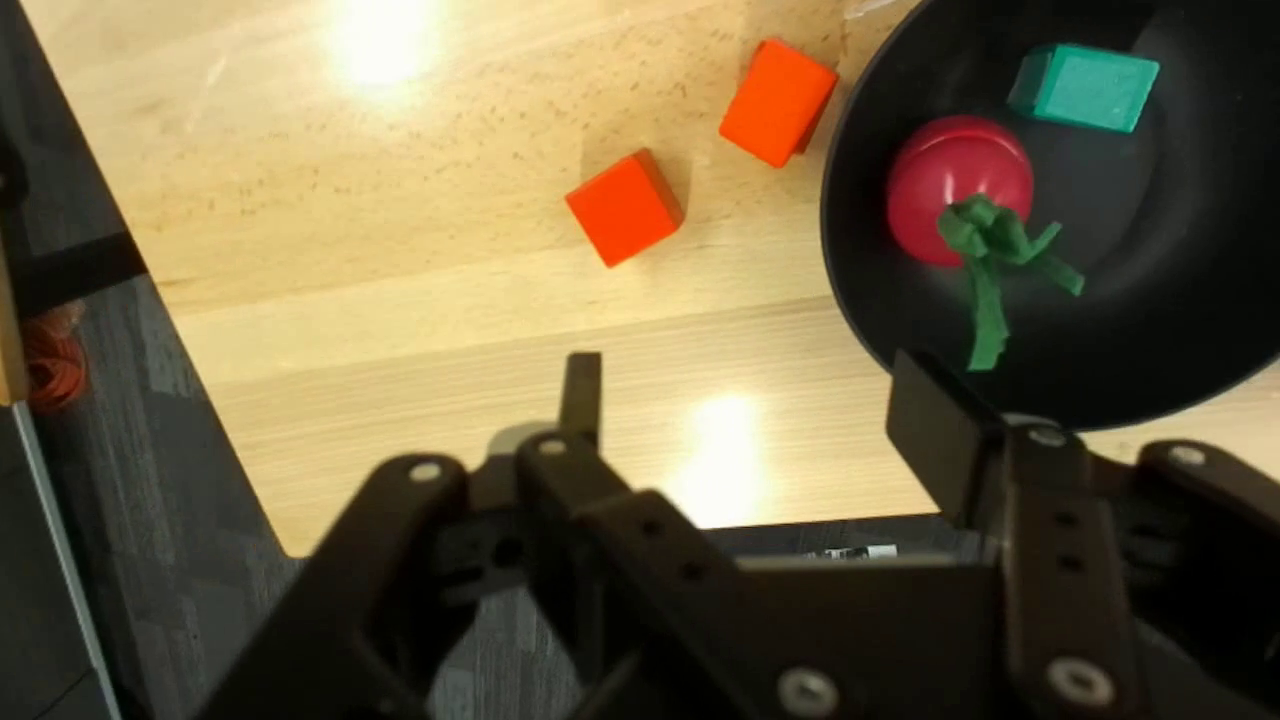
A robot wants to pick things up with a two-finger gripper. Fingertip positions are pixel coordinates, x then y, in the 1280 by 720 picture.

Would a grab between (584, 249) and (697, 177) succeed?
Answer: Yes

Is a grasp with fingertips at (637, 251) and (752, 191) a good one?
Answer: No

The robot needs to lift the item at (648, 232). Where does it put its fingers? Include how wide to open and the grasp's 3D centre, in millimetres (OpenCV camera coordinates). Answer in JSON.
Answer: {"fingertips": [[584, 122], [675, 276]], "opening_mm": 79, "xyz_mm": [-5, -73, 331]}

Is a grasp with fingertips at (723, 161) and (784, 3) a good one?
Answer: Yes

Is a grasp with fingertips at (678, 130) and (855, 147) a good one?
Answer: No

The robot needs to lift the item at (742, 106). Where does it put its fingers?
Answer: [[718, 165], [804, 0]]

